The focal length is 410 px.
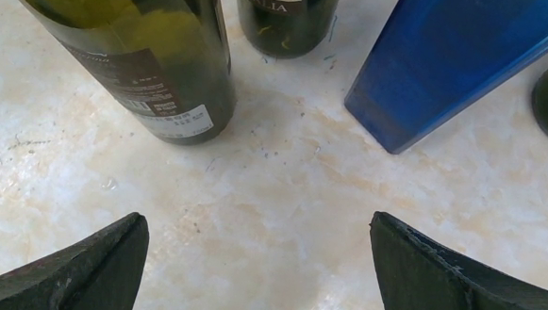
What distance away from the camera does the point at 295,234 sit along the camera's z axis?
0.985 ft

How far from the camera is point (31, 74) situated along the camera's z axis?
0.323 meters

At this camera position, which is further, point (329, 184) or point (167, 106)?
point (329, 184)

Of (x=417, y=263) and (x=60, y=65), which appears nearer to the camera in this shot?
(x=417, y=263)

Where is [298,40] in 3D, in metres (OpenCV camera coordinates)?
(0.018, -0.083, 0.297)

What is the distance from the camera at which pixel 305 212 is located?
304mm

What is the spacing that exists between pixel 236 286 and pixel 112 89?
6.56 inches

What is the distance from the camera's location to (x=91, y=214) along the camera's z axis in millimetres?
300

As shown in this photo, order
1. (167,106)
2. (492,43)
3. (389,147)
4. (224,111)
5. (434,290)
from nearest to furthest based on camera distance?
(434,290), (492,43), (167,106), (224,111), (389,147)

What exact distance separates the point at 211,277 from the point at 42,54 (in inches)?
8.80

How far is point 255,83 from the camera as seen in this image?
32.5 cm

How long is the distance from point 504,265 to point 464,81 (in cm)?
18.3

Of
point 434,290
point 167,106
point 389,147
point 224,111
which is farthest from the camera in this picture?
point 389,147

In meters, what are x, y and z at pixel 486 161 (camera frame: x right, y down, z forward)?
(0.164, 0.005, 0.316)

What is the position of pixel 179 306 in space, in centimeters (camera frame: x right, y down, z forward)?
(-6.7, 10.9, 28.7)

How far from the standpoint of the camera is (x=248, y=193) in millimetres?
306

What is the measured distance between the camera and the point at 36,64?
0.324m

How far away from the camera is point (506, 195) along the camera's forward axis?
0.311m

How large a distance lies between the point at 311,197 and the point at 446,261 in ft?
0.687

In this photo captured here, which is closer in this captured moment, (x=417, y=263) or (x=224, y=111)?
(x=417, y=263)

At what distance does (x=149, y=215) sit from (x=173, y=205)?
0.061 feet

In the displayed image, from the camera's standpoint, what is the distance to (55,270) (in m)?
0.088
